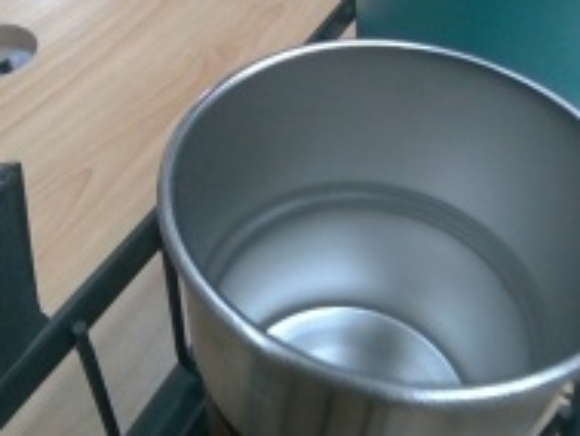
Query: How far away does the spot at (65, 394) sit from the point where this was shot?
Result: Around 0.220m.
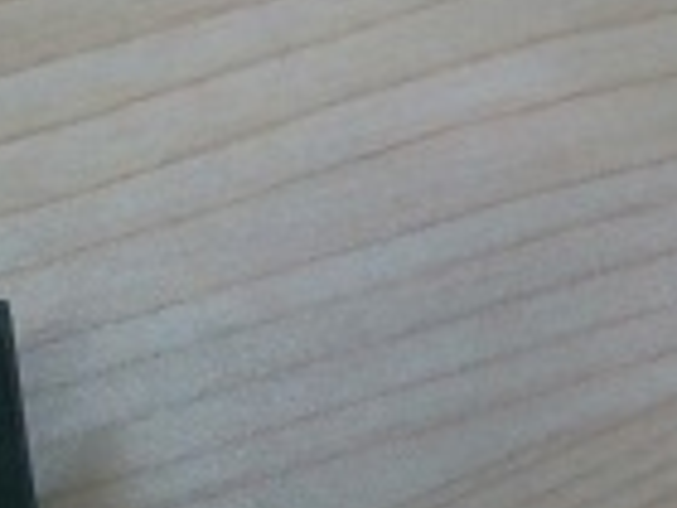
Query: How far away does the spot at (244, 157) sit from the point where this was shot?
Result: Around 0.115m.
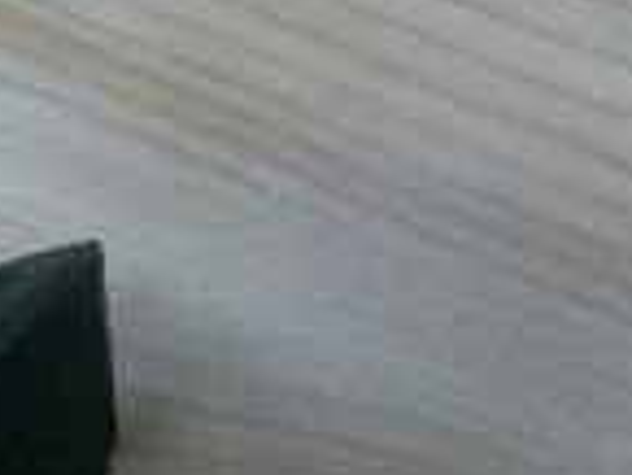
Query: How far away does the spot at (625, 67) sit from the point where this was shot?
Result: Around 0.121m.
